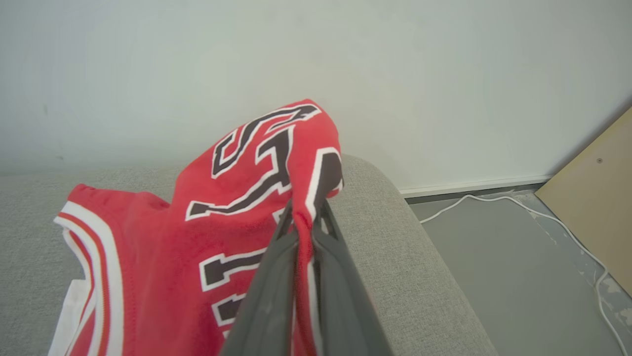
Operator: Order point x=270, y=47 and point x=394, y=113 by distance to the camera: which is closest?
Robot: From the camera's viewpoint, the closer of point x=270, y=47 and point x=394, y=113 is point x=270, y=47.
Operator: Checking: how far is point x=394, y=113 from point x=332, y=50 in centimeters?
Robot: In the real scene, point x=394, y=113 and point x=332, y=50 are separated by 20.5 centimetres, point to point.
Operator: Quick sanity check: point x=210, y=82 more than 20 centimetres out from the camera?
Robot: Yes.
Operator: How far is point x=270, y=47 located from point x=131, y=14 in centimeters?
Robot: The vector from point x=270, y=47 to point x=131, y=14 has a length of 16.5 centimetres.
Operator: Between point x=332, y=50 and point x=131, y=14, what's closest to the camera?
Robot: Depth-wise, of point x=332, y=50 and point x=131, y=14, the nearer is point x=131, y=14.
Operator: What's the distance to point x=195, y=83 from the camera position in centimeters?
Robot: From the viewpoint of this photo, point x=195, y=83 is 35.2 centimetres away.
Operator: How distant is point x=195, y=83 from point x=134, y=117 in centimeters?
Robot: The direct distance between point x=134, y=117 and point x=195, y=83 works out to 11.2 centimetres.
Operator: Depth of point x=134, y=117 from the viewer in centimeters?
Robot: In camera coordinates, point x=134, y=117 has a depth of 36.4 centimetres.
